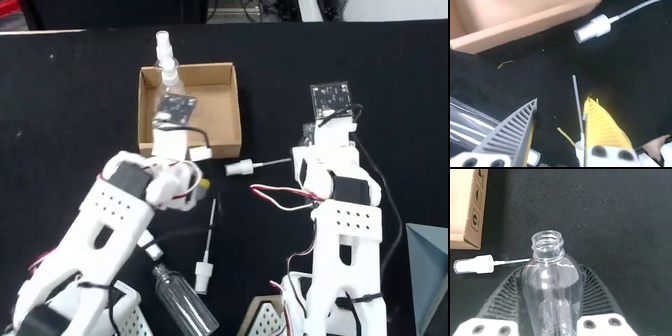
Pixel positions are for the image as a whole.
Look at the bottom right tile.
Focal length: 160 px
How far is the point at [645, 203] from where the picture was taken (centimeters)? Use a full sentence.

Relative to the camera, the point at [645, 203] sits at a depth of 25.4 cm.

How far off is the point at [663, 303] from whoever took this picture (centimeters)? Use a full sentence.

The distance between the camera and the point at [663, 303] comes out to 22.2 cm.

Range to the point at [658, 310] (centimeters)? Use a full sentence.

From the look of it, the point at [658, 310] is 21.9 cm from the camera.

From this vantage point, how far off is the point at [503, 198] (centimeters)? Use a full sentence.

The point at [503, 198] sits 23.3 cm from the camera.

